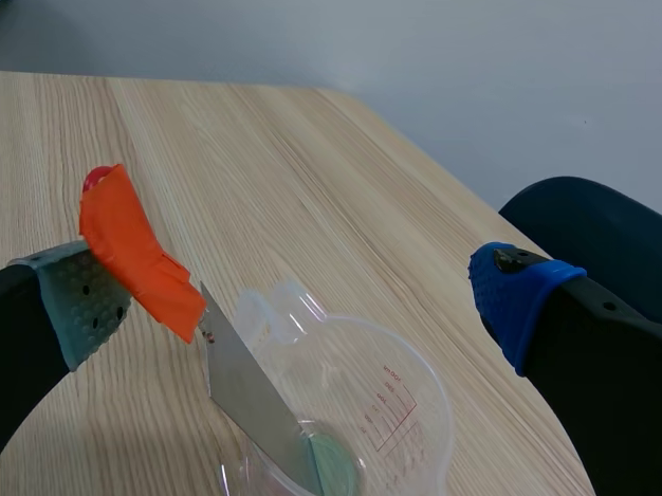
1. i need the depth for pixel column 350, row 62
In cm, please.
Roughly 71.0 cm from the viewpoint.
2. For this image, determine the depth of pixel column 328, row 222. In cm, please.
Around 42.6 cm.
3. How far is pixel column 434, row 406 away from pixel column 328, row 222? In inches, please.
Estimated: 8.2 in.
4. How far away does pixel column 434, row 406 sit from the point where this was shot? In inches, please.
Its depth is about 11.3 in.
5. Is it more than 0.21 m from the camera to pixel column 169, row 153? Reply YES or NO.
YES
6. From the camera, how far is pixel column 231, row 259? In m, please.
It's roughly 0.351 m from the lens.
